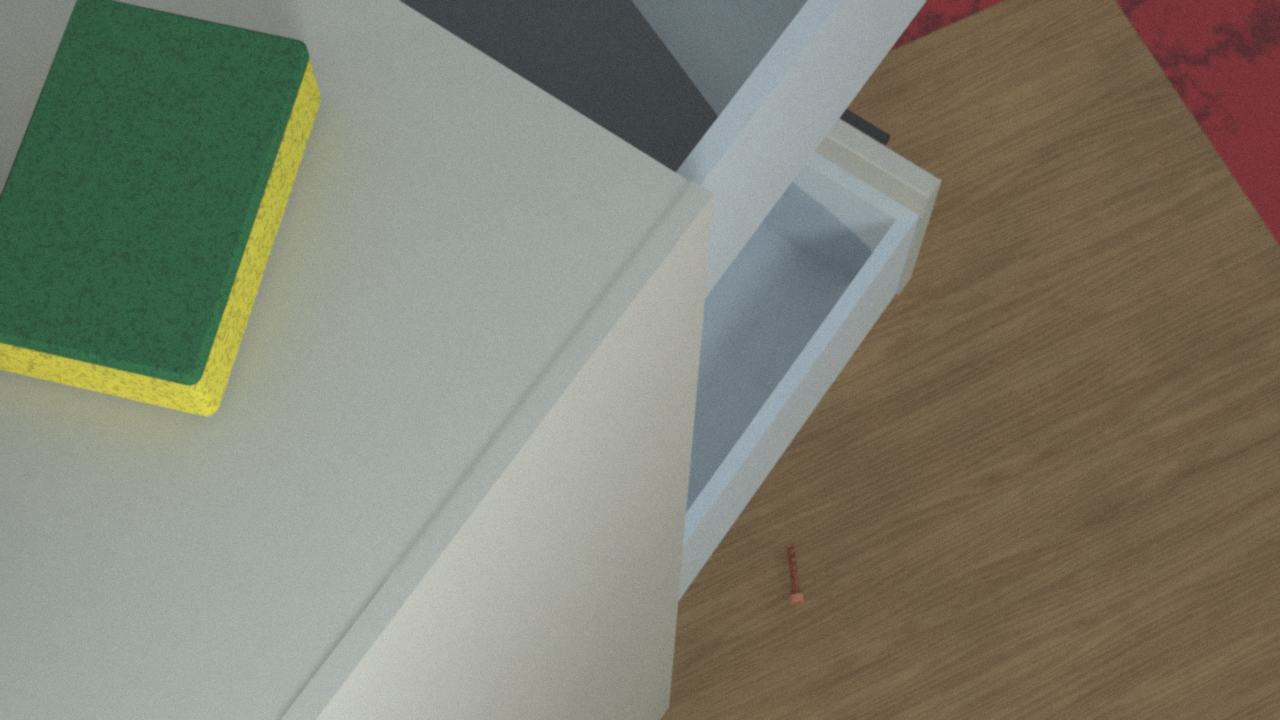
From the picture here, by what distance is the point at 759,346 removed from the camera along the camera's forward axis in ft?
3.562

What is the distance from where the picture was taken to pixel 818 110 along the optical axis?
665 mm

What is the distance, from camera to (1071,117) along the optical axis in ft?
4.243

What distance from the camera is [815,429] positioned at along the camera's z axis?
1217mm

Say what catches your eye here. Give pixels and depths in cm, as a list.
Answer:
- bolt (794, 578): 117.7 cm

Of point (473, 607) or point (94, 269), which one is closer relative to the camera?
point (94, 269)

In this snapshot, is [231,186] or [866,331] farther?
[866,331]

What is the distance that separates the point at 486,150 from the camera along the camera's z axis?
55.2 cm

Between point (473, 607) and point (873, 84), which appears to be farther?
point (873, 84)

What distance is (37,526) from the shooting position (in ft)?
1.683

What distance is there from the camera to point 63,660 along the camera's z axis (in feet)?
1.642

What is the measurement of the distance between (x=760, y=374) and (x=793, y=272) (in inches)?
2.42

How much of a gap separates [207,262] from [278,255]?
0.035m

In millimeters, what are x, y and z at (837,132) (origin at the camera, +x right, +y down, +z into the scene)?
(96, -110, 1000)

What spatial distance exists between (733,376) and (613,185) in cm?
53.7

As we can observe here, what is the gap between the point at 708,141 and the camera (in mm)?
588

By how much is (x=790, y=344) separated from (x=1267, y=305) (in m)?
0.342

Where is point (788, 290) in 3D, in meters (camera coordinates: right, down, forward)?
(0.079, -0.037, 1.097)
